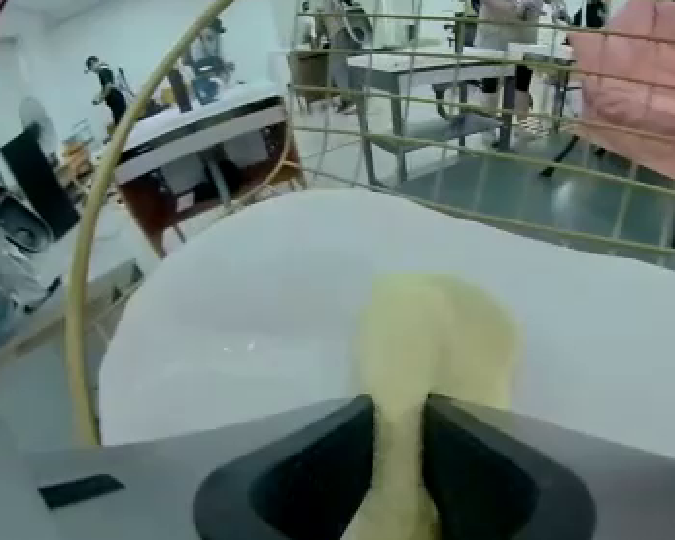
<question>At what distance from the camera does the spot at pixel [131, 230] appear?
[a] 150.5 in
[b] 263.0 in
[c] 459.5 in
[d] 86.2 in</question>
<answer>d</answer>
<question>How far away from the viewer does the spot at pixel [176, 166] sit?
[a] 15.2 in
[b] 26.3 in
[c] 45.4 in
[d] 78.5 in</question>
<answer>c</answer>
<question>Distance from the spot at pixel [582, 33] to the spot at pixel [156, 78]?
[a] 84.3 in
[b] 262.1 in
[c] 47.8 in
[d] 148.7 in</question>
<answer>c</answer>
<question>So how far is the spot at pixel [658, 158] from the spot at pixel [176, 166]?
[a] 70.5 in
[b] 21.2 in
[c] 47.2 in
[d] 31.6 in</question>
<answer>a</answer>
